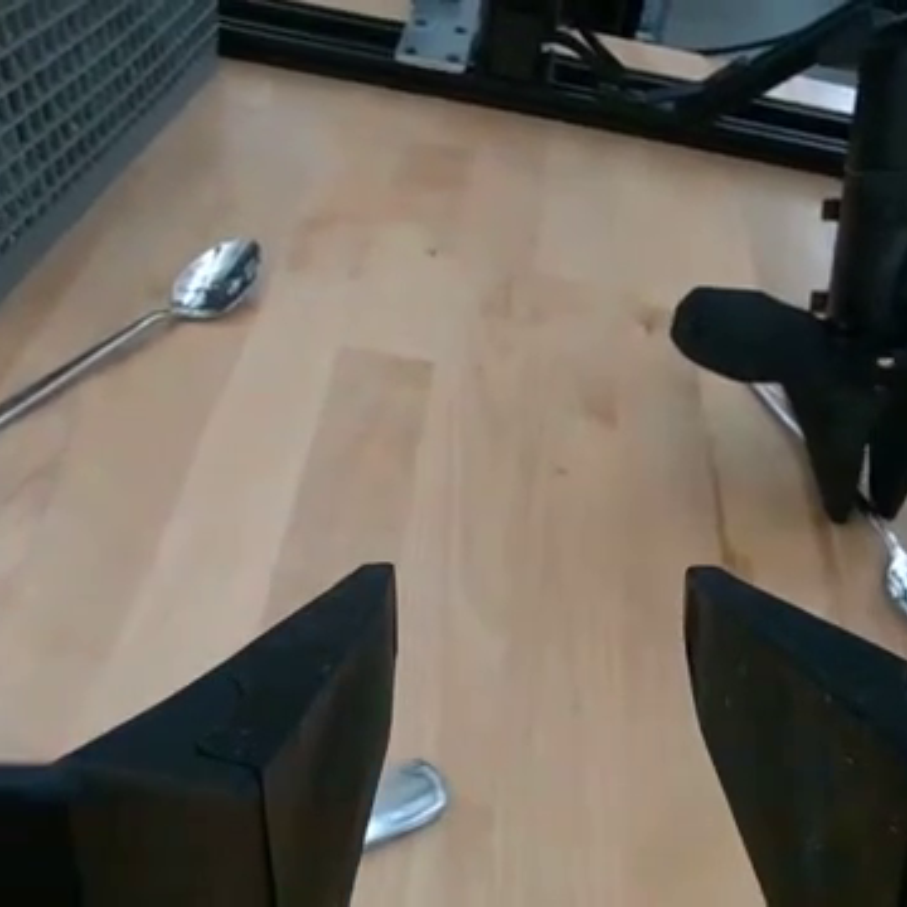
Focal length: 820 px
Please estimate how far the spoon handle @ x=21, y=404 lies ahead of the gripper tips along its pointing axis.
(a) 246 millimeters
(b) 385 millimeters
a
left/right distance from the fingertips to the spoon handle @ x=21, y=404
(a) right by 211 millimeters
(b) left by 211 millimeters
b
